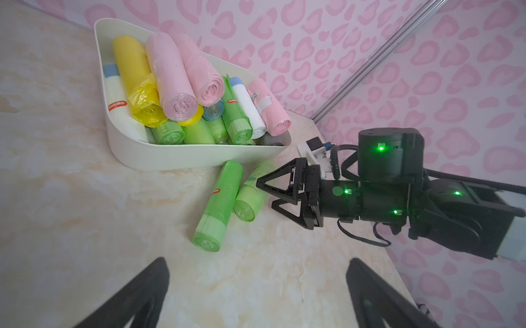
**Question:** To pick up the pink trash-bag roll at pixel <176, 92>, how wide is it across, in inches?
**Answer:** 1.7

**Question:** What does the stray green roll at pixel <211, 229> measure across, in inches?
**Answer:** 1.5

**Question:** Roughly how long would you say the stray green roll at pixel <211, 229> is, in inches?
**Answer:** 5.8

